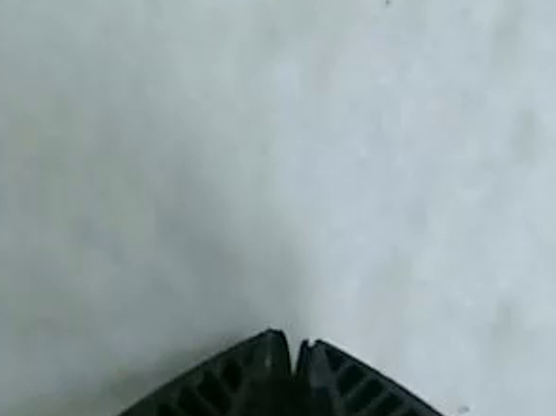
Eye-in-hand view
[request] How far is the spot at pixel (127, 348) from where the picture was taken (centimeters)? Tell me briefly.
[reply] The z-distance from the camera to the spot at pixel (127, 348) is 12.7 centimeters.
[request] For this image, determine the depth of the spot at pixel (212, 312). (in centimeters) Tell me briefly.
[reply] The distance between the lens and the spot at pixel (212, 312) is 12.8 centimeters.
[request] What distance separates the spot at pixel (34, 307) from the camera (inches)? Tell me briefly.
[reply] The range from the camera to the spot at pixel (34, 307) is 4.9 inches.
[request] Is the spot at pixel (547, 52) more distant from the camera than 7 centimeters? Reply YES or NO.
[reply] YES
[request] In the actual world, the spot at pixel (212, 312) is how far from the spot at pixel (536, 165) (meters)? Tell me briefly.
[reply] The spot at pixel (212, 312) and the spot at pixel (536, 165) are 0.056 meters apart.
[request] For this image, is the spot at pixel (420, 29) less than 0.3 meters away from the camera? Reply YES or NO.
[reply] YES
